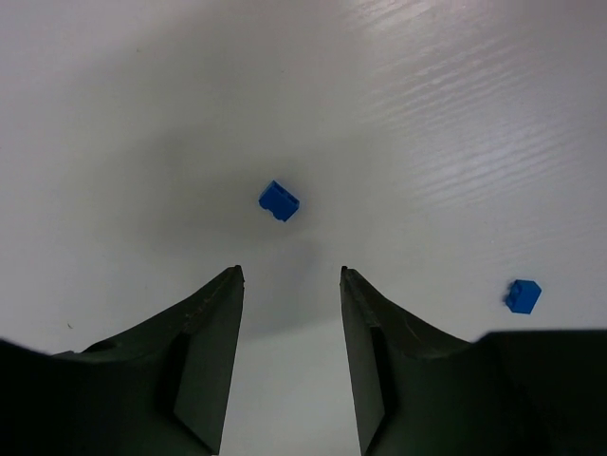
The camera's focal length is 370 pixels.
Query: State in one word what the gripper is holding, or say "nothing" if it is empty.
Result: Nothing
Query: The spot at (112, 405) vs the spot at (303, 233): is the first one farther from the camera? Answer in JSON.
Result: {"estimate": false}
Query: depth of the loose blue brick located at (522, 295)
(in millimetres) Answer in JSON.
Result: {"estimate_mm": 185}
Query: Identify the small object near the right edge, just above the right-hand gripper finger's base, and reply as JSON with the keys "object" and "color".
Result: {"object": "block", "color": "blue"}
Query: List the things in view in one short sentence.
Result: Two small blue blocks lie on a pale grey surface, with two black gripper fingers at the bottom.
